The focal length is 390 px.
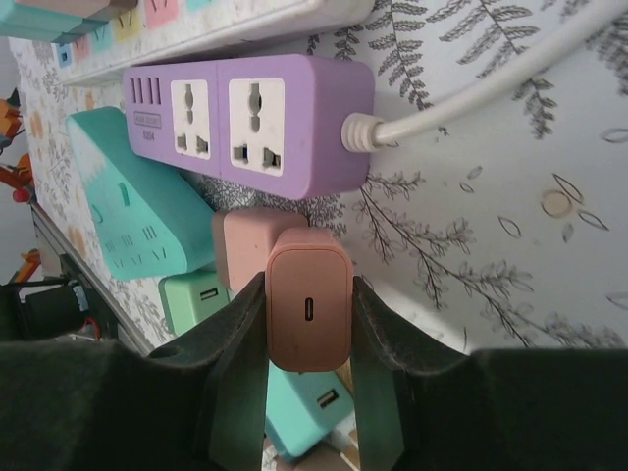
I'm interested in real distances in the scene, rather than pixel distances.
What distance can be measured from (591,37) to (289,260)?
3.87 inches

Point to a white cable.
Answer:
(491, 88)

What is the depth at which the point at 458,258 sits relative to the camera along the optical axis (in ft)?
0.430

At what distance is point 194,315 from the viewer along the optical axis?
0.758ft

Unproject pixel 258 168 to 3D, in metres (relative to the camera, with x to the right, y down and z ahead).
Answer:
(-0.022, -0.025, 0.149)

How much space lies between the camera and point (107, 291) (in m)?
0.457

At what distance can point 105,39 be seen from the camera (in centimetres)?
22.8

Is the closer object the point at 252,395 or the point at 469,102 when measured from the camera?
the point at 252,395

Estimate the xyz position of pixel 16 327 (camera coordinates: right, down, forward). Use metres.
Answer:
(-0.345, 0.107, 0.439)

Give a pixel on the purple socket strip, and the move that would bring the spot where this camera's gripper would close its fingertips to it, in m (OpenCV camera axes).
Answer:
[246,122], offset (-0.025, -0.062, -0.001)

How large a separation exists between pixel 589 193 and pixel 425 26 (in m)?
0.070

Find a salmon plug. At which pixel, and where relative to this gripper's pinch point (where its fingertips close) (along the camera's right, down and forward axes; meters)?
(309, 299), offset (0.000, 0.002, -0.026)

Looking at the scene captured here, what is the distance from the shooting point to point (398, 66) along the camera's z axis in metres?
0.132

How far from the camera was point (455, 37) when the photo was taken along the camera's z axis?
0.384 feet

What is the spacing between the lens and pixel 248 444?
8.6cm

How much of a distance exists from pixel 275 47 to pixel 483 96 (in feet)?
0.320

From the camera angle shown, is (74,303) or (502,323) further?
(74,303)

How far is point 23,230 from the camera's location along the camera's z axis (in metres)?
0.711
